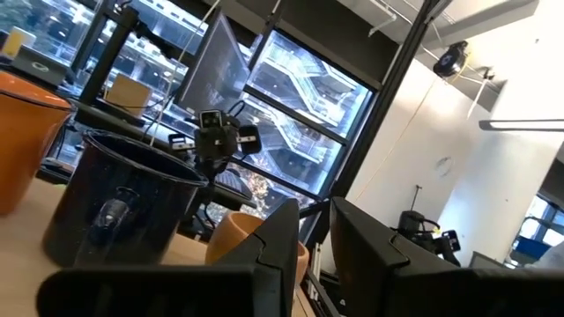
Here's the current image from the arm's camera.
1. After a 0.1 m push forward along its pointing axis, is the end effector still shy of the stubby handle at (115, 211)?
no
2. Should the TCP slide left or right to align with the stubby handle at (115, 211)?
I'd say left.
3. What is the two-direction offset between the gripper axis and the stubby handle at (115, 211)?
The gripper should go 0.117 m left and 0.035 m down.
